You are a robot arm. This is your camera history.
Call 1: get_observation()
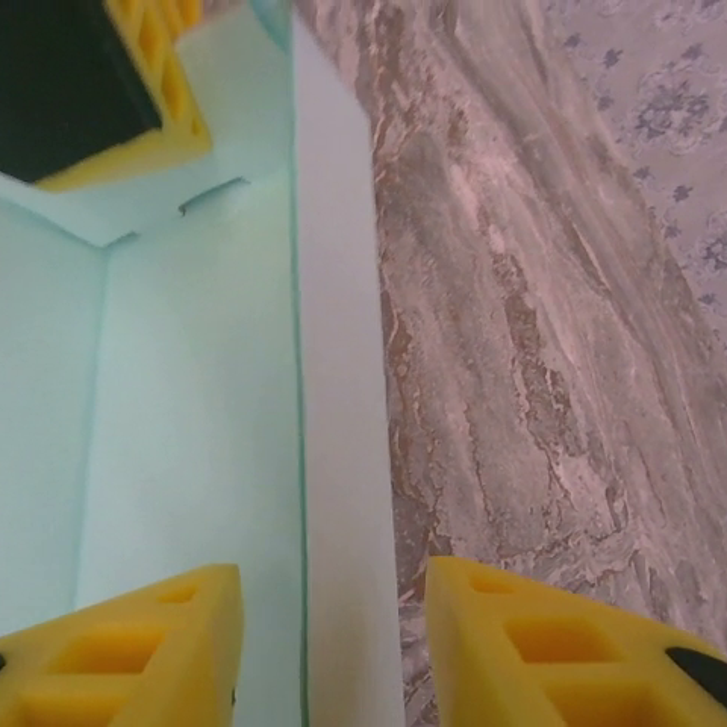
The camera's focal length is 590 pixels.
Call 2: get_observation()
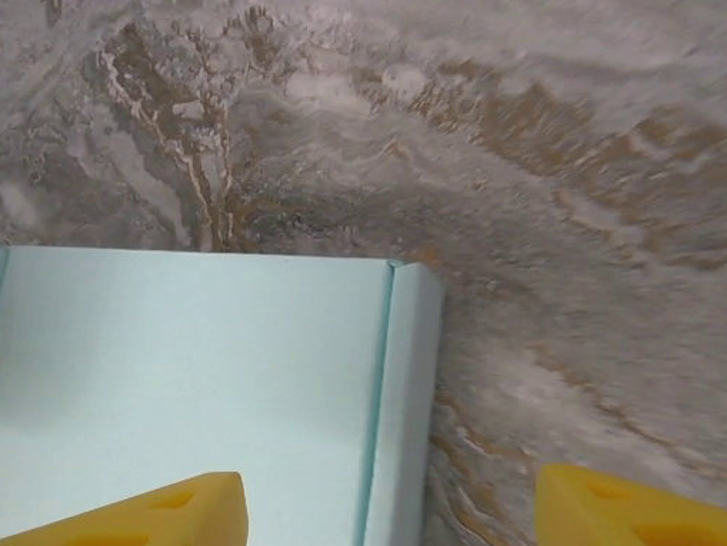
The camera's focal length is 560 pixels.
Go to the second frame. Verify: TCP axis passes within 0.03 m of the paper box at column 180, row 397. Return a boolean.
False
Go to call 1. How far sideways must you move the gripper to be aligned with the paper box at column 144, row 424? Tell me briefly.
0.050 m left.
